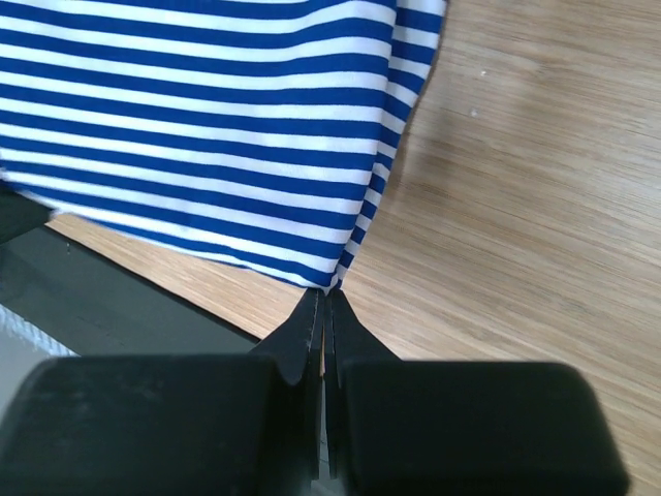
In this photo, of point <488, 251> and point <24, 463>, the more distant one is point <488, 251>.
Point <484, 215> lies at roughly 15 centimeters from the camera.
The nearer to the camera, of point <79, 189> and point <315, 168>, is point <315, 168>.
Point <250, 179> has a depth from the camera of 15 centimeters.
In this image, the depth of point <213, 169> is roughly 16 centimeters.
